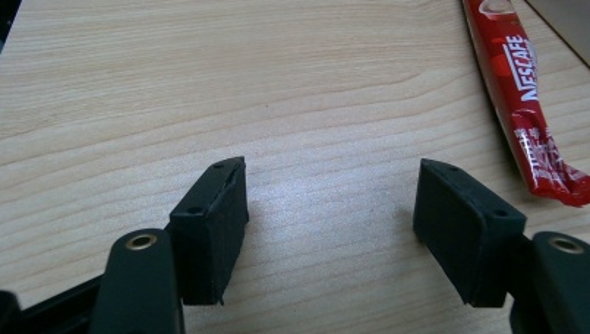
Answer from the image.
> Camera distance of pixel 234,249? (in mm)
84
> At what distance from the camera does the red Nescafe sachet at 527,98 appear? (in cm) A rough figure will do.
11
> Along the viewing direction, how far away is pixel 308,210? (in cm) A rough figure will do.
11
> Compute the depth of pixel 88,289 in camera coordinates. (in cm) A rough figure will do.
6
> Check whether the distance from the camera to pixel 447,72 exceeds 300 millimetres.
No.
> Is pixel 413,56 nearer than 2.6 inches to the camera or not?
No.
